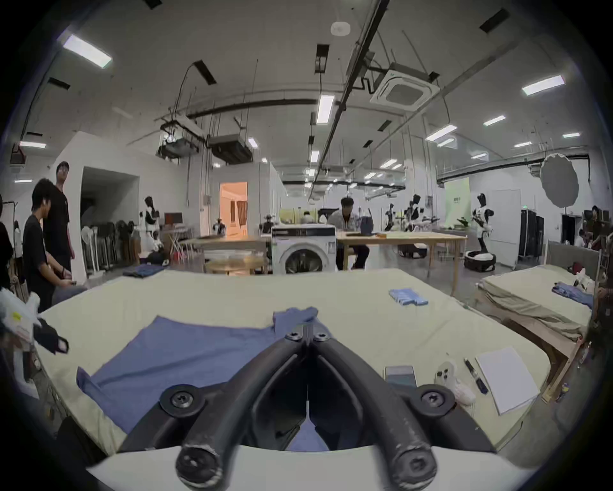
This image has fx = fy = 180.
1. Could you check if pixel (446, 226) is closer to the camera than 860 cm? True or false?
true
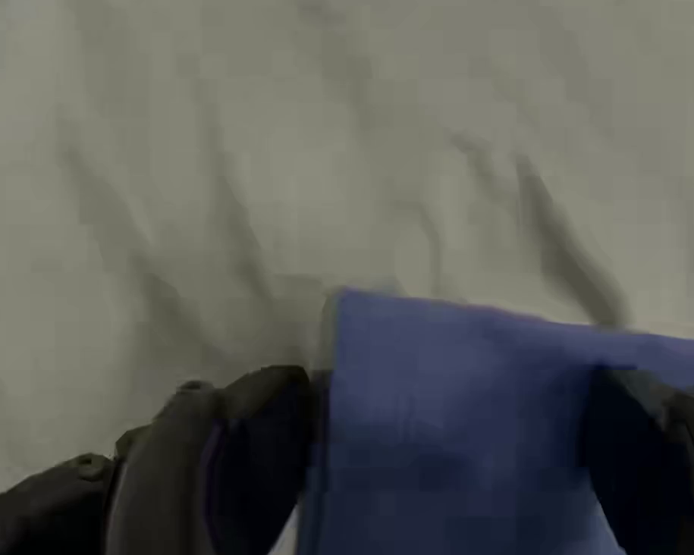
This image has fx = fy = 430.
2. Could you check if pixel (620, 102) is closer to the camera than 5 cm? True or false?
false
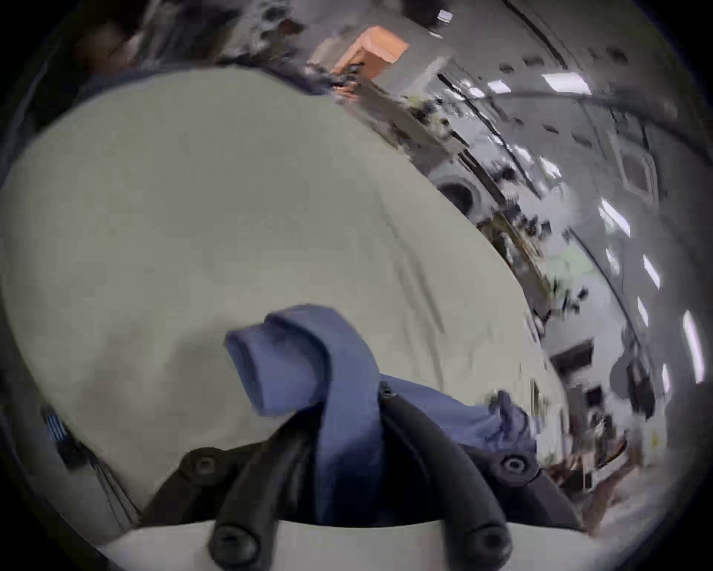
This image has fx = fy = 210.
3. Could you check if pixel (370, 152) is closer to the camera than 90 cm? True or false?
true
